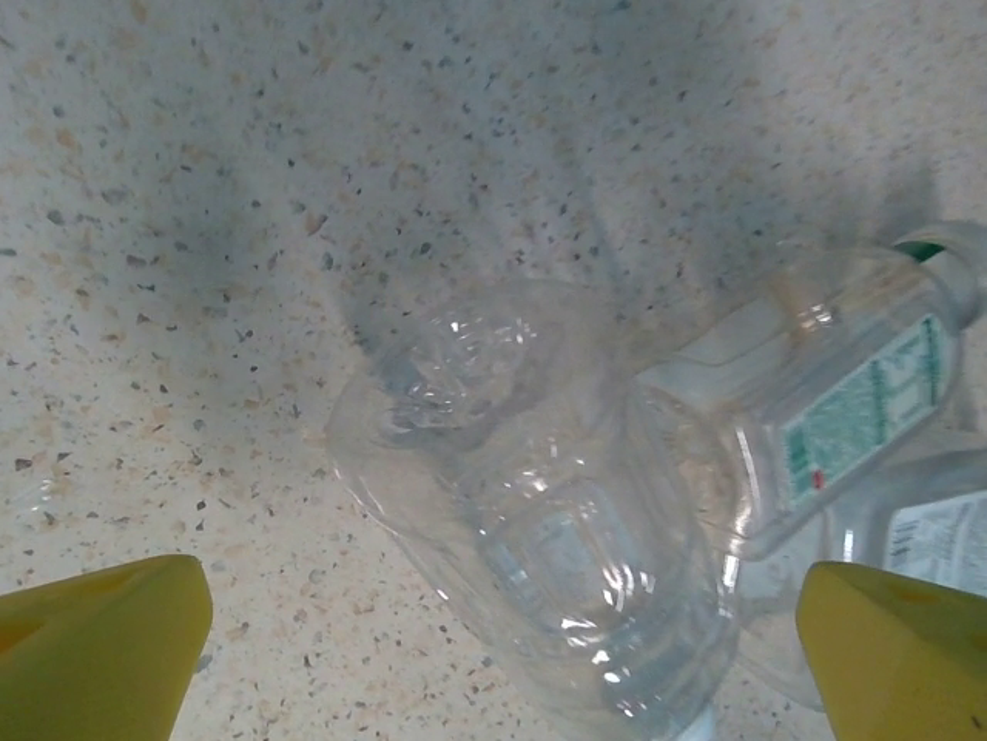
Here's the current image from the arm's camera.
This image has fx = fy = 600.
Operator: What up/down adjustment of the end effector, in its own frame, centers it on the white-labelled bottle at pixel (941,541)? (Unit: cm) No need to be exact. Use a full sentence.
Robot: The up/down offset of the white-labelled bottle at pixel (941,541) from the tool axis, in the gripper frame, is 8 cm down.
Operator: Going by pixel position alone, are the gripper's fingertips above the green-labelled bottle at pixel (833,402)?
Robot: No.
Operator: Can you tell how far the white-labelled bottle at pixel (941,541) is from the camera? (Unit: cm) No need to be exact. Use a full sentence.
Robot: The camera is separated from the white-labelled bottle at pixel (941,541) by 21 cm.
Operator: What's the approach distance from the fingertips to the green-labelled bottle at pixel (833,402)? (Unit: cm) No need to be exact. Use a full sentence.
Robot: Along the tool axis, the green-labelled bottle at pixel (833,402) sits beyond the tool tip by 7 cm.
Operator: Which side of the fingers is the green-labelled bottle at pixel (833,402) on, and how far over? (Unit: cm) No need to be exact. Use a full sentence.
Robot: The arm's lateral step to align the jaws with the green-labelled bottle at pixel (833,402) is 9 cm to the right.
